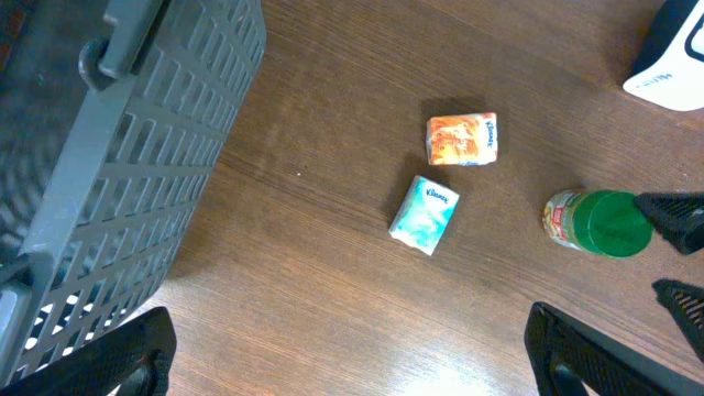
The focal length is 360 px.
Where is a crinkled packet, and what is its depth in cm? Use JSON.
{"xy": [426, 210], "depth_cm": 39.0}
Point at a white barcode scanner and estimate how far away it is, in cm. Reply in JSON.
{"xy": [666, 81], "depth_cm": 38.2}
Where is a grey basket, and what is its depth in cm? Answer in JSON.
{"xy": [99, 235], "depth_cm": 20.9}
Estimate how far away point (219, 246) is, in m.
0.417
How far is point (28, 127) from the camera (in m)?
0.391
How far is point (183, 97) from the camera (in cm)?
23.4
